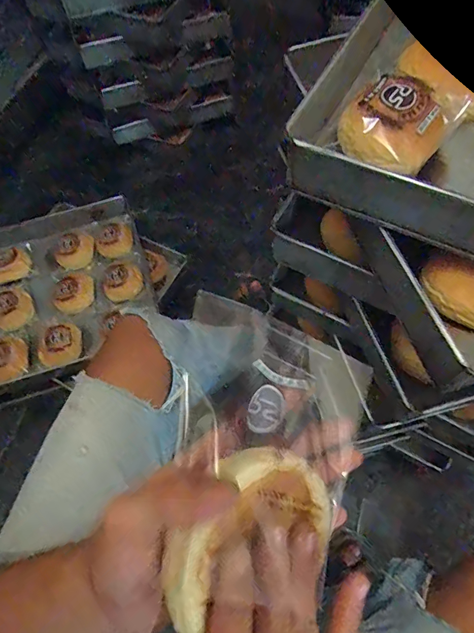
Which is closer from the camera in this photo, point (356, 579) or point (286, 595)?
point (286, 595)

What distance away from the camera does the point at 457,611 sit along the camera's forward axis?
40.4 centimetres

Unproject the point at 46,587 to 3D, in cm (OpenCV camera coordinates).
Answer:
(-10.9, 15.5, 23.1)

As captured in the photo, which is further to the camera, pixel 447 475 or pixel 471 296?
pixel 447 475

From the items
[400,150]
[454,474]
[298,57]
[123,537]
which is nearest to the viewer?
[123,537]

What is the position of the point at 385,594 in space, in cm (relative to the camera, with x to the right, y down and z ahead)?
(17.0, 31.7, 46.2)

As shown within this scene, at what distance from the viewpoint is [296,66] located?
470mm

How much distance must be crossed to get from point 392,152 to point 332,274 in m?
0.18

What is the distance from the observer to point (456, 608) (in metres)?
0.41

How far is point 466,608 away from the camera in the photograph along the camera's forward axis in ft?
1.33

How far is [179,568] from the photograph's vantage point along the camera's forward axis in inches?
7.36

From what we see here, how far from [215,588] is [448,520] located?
0.87 m

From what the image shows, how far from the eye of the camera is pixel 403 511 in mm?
881

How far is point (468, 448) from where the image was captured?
68.0 cm

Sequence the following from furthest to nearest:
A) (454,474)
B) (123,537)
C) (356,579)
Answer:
(454,474)
(356,579)
(123,537)

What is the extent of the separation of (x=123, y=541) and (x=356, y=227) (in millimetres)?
397

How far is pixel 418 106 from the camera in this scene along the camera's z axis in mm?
343

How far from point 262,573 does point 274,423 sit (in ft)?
0.30

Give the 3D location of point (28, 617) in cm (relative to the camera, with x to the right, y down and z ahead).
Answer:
(-11.8, 17.1, 23.0)

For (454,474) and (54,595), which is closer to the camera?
(54,595)

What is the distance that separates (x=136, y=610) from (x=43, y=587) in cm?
6.5

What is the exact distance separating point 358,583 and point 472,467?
2.617ft

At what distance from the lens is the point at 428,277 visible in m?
0.36
